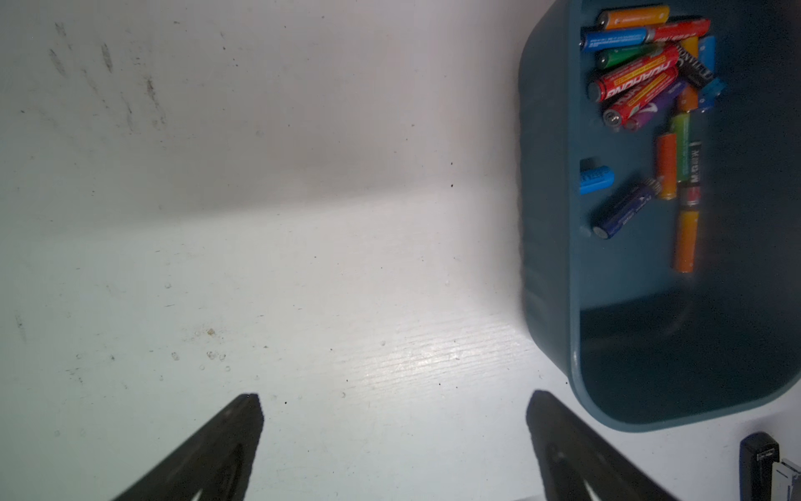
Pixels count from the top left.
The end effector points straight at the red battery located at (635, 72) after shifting 15 centimetres right and 10 centimetres up.
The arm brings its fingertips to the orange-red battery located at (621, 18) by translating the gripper 14 centimetres right, 13 centimetres up and 15 centimetres forward.
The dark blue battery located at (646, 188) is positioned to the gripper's right.
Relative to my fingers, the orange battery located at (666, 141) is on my right.
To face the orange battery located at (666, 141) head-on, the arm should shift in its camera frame up.
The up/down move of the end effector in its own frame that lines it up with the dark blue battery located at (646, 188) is 3 centimetres up.
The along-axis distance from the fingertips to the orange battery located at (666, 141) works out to 14 centimetres.
